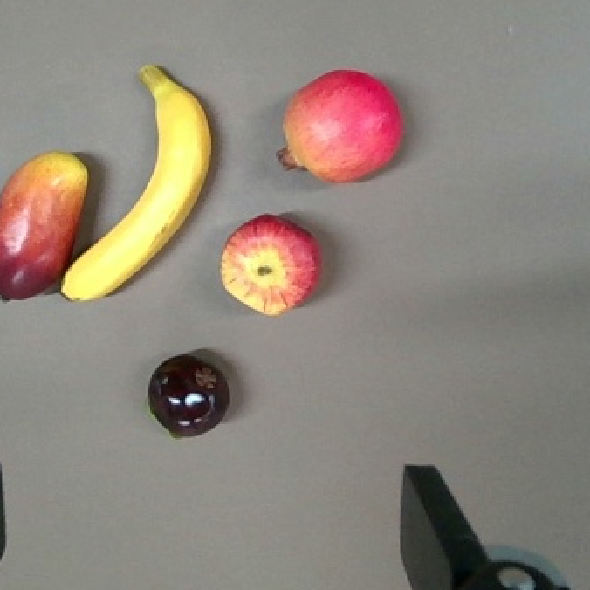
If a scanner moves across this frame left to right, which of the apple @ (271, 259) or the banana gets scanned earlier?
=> the banana
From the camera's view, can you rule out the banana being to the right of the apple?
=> yes
